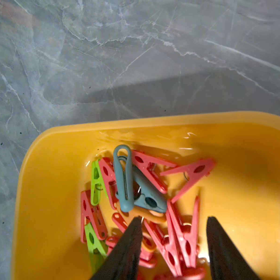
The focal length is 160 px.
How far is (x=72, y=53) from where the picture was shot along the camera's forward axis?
25.8cm

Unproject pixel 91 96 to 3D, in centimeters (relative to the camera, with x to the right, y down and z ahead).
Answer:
(-6.3, -5.6, 23.0)

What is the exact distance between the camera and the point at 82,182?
20.7 cm

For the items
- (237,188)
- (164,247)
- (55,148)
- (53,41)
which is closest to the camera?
(237,188)

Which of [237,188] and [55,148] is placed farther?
[55,148]

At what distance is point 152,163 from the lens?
168mm

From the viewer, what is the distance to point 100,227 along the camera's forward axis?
0.19 metres

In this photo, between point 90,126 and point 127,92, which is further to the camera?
point 127,92

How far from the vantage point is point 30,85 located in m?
0.30

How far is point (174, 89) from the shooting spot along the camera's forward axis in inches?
6.63

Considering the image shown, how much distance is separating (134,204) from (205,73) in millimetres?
146

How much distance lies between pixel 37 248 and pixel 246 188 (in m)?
0.19

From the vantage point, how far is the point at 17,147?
30.9cm

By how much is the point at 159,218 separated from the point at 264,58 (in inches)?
6.88

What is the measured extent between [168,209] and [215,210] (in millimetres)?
44

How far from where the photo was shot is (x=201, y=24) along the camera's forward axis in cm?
15.8

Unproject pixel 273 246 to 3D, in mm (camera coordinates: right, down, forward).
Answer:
(110, 83, 113)
